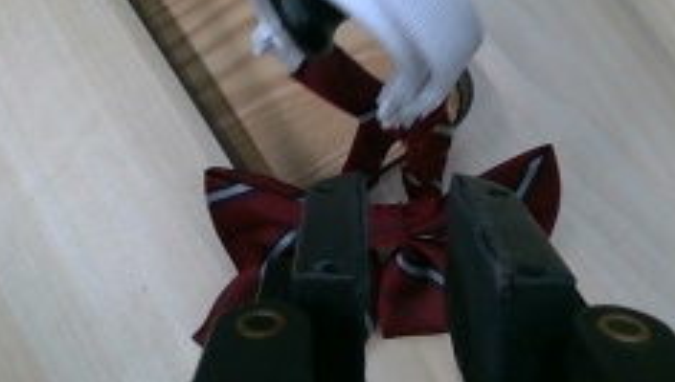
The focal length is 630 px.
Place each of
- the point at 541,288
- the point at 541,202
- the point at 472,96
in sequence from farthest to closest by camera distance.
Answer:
1. the point at 472,96
2. the point at 541,202
3. the point at 541,288

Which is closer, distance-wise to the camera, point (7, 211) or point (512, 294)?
point (512, 294)

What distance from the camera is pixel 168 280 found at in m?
0.277

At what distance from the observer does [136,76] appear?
28.5 centimetres

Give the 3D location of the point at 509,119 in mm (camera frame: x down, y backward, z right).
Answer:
(-32, -272, 76)

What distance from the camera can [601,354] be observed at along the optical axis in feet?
0.213

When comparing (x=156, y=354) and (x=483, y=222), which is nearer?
(x=483, y=222)

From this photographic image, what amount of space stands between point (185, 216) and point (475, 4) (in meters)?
0.161

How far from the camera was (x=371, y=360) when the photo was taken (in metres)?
0.268

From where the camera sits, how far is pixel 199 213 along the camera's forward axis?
0.912 feet

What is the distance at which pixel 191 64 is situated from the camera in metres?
0.273

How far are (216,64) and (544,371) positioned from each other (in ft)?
0.741

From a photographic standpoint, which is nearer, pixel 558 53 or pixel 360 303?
pixel 360 303

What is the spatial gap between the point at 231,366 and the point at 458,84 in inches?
8.52

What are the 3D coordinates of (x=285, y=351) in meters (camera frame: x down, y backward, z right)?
(0.017, -0.067, -0.005)

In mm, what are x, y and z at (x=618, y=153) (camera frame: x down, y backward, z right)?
(-16, -268, 122)

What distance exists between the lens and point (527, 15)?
27.5cm

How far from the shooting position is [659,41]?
0.887 feet

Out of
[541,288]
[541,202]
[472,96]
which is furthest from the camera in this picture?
[472,96]

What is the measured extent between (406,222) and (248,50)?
107mm

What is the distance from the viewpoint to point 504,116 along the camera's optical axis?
0.894 feet

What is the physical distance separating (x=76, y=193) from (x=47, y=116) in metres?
0.039

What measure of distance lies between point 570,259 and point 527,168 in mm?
73
